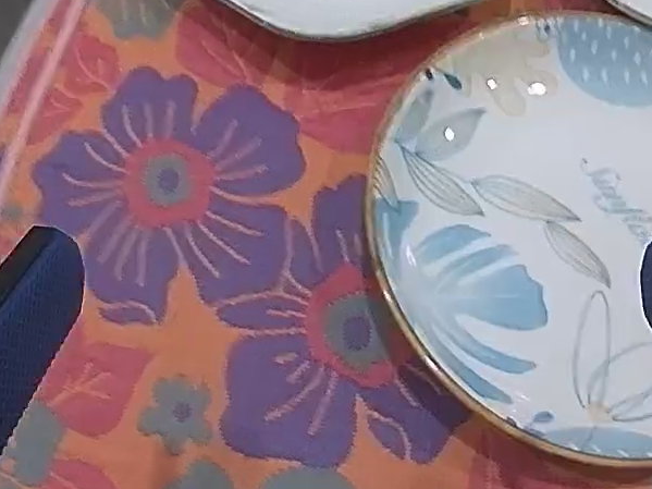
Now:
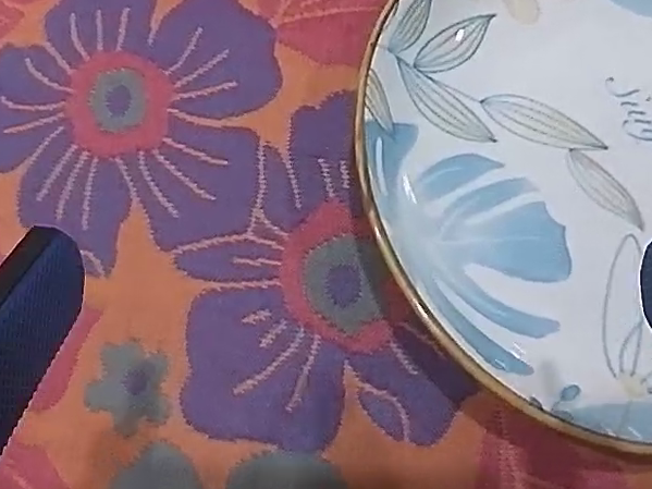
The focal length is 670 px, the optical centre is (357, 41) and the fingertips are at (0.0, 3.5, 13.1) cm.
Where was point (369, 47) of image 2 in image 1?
[377, 138]
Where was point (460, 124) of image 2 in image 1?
[454, 201]
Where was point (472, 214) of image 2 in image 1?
[464, 274]
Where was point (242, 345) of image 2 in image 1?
[272, 381]
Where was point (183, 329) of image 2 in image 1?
[223, 368]
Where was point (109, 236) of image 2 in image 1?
[160, 292]
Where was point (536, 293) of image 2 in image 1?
[517, 339]
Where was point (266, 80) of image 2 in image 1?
[292, 165]
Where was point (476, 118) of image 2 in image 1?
[467, 196]
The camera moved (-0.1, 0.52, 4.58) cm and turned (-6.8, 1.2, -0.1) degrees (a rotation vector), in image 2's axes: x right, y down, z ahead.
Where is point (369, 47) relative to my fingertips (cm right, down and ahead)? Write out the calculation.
In image 1: (377, 138)
Lens distortion: too large to triangulate
Depth ≈ 20.2 cm
Right of the camera = (x − centre x) × depth / focal length = (369 − 357) × 20.2 / 670 = 0.4 cm
Down from the camera = (y − centre y) × depth / focal length = (47 − 41) × 20.2 / 670 = 0.2 cm
From the fingertips = (right, down, depth) − fingertips = (0.4, 0.2, 20.2) − (0.0, 3.5, 13.1) = (0.4, -3.3, 7.1) cm
If I closed now, would that point be between the fingertips? no
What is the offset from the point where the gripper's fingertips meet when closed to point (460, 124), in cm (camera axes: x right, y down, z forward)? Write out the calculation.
In image 1: (454, 201)
Lens distortion: too large to triangulate
Depth ≈ 21.6 cm
Right of the camera = (x − centre x) × depth / focal length = (460 − 357) × 21.6 / 670 = 3.3 cm
Down from the camera = (y − centre y) × depth / focal length = (124 − 41) × 21.6 / 670 = 2.7 cm
From the fingertips = (right, down, depth) − fingertips = (3.3, 2.7, 21.6) − (0.0, 3.5, 13.1) = (3.3, -0.8, 8.5) cm
If I closed now, would that point be between the fingertips? no
